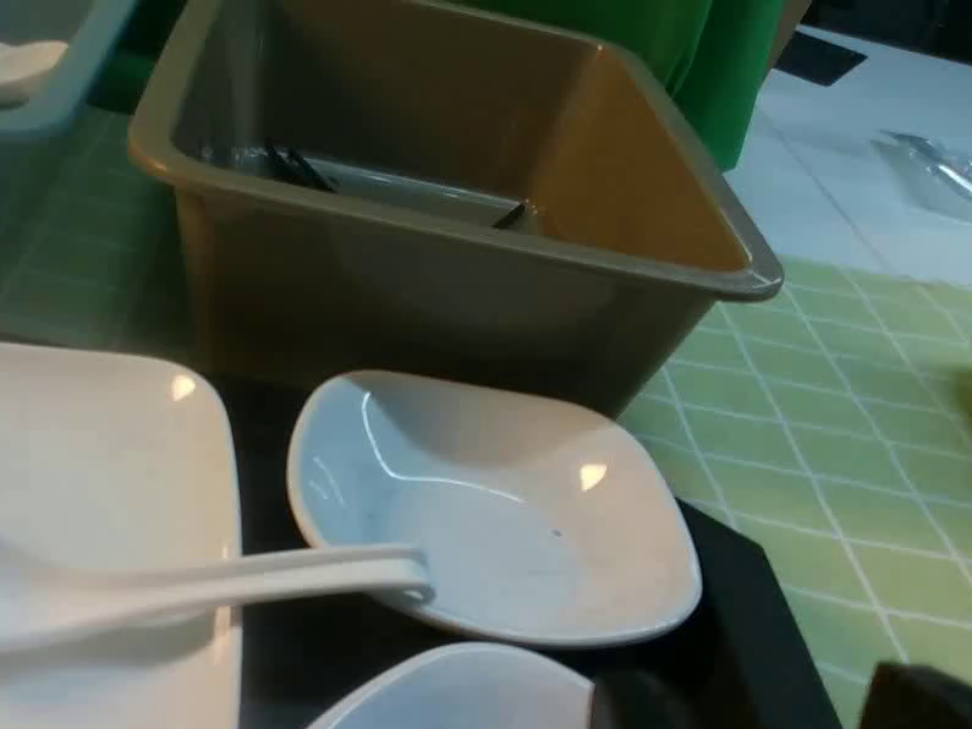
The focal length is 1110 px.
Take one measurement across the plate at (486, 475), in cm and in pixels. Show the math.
Actual size ≈ 12.4 cm
Opposite edges: (288, 478), (694, 548)
Apparent size = √((694 - 288)² + (548 - 478)²) = 412 px
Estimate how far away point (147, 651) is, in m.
0.300
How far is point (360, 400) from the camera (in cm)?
37.7
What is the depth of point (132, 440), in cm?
36.2
